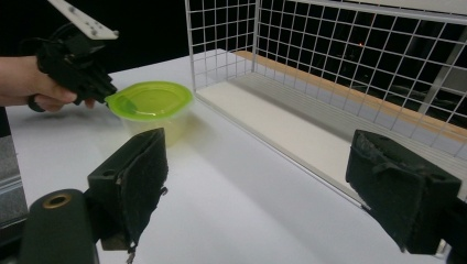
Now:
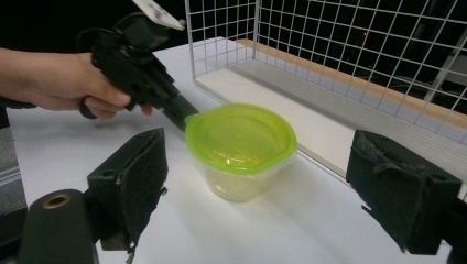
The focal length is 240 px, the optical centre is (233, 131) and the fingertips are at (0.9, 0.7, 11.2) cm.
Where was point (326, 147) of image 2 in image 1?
[324, 161]
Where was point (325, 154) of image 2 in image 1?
[323, 167]
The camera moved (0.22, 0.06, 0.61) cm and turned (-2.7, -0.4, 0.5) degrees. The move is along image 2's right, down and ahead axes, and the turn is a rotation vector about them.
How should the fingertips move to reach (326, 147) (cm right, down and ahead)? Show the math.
Same point in image 1: (324, 161)
Lens distortion: small
Without the rotation = (324, 161) rotated by (2.7, 0.4, -0.5) degrees = (326, 149)
Shift in y = 149 - 147 = 2 px, too small to triangulate
Depth by eye ≈ 29.0 cm
Right of the camera = (x - centre x) × depth / focal length = (326 - 233) × 29.0 / 240 = 11.2 cm
Down from the camera = (y - centre y) × depth / focal length = (147 - 131) × 29.0 / 240 = 1.9 cm
Offset = (right, down, depth) - fingertips = (11.2, 1.9, 29.0) - (0.9, 0.7, 11.2) = (10.3, 1.2, 17.8) cm
Between the fingers? no
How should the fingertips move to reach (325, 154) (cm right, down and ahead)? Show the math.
Same point in image 1: (323, 167)
Lens distortion: small
Without the rotation = (323, 167) rotated by (2.7, 0.4, -0.5) degrees = (325, 155)
Shift in y = 155 - 154 = 1 px, too small to triangulate
Depth by eye ≈ 28.0 cm
Right of the camera = (x - centre x) × depth / focal length = (325 - 233) × 28.0 / 240 = 10.7 cm
Down from the camera = (y - centre y) × depth / focal length = (154 - 131) × 28.0 / 240 = 2.7 cm
Offset = (right, down, depth) - fingertips = (10.7, 2.7, 28.0) - (0.9, 0.7, 11.2) = (9.8, 2.0, 16.8) cm
Between the fingers? no
